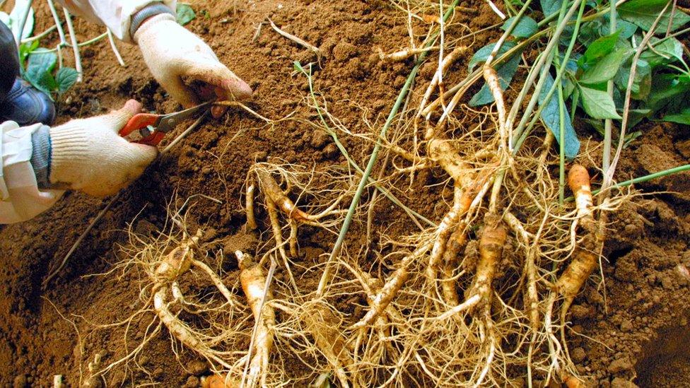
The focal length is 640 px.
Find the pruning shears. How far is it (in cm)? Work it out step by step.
Location: (158, 124)
Opposite edges: (119, 135), (210, 107)
Span in pixels = √((210 - 119)² + (135 - 107)²) = 95 px
Physical span ≈ 12.5 cm
Distance from the camera = focal length × physical span / span in pixels = 640 × 12.5 / 95 = 84.2 cm
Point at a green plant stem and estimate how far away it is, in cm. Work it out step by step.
Location: (353, 161)
Opposite edges: (299, 66), (432, 226)
Span in pixels = √((432 - 299)² + (226 - 66)²) = 208 px
Physical span ≈ 24.7 cm
Distance from the camera = focal length × physical span / span in pixels = 640 × 24.7 / 208 = 76.0 cm
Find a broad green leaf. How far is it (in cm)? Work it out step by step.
Location: (556, 120)
Opposite edges: (546, 75), (574, 157)
Span in pixels = √((574 - 546)² + (157 - 75)²) = 87 px
Physical span ≈ 10.1 cm
Distance from the camera = focal length × physical span / span in pixels = 640 × 10.1 / 87 = 74.3 cm
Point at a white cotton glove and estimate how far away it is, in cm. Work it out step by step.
Location: (186, 64)
Opposite edges: (139, 27), (240, 100)
Span in pixels = √((240 - 139)² + (100 - 27)²) = 125 px
Physical span ≈ 16.9 cm
Distance from the camera = focal length × physical span / span in pixels = 640 × 16.9 / 125 = 86.5 cm
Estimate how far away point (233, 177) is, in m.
0.81
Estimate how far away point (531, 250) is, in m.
0.68
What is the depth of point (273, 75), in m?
0.87
